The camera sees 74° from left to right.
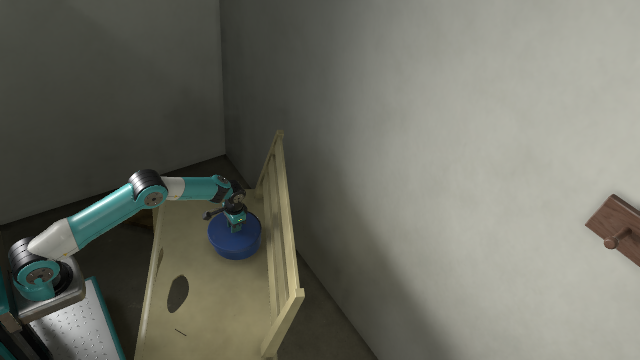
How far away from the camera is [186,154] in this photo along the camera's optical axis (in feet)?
8.397

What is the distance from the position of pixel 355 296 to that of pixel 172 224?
0.853 meters

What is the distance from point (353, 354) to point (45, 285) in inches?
50.08

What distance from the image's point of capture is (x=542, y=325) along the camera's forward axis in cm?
108.1

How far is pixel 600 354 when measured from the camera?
0.971 meters

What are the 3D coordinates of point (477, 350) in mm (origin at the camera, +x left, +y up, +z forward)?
(-493, -534, 1322)

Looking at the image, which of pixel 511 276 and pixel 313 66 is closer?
pixel 511 276

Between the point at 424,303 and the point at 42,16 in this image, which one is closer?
the point at 424,303

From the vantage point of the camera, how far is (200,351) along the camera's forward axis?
1.407 metres

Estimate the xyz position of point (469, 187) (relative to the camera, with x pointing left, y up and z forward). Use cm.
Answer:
(-40.1, -2.0, 113.2)

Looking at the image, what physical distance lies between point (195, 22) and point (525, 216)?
1.741 m

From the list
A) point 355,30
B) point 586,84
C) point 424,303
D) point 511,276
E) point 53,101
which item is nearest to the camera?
point 586,84

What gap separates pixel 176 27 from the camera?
2.020 m

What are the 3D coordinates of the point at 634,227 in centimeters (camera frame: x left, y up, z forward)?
(-59.7, -9.0, 80.1)

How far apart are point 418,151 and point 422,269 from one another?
1.392ft

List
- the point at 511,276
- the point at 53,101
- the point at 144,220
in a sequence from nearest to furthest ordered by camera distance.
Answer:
the point at 511,276 → the point at 53,101 → the point at 144,220

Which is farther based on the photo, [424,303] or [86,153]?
[86,153]

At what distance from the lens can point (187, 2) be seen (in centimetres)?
197.3

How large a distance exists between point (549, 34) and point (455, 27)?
0.751 feet

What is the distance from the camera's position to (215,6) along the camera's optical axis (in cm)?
206.4

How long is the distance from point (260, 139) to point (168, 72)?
572 mm

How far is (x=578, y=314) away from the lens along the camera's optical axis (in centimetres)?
98.5

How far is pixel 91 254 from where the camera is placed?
2100mm
